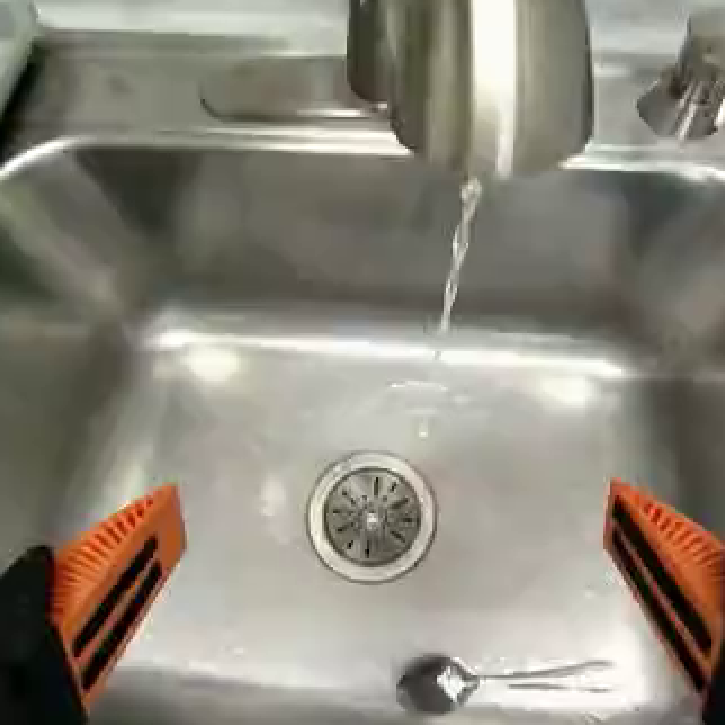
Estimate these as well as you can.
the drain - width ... 115 mm
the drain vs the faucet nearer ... the faucet
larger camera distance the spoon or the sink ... the sink
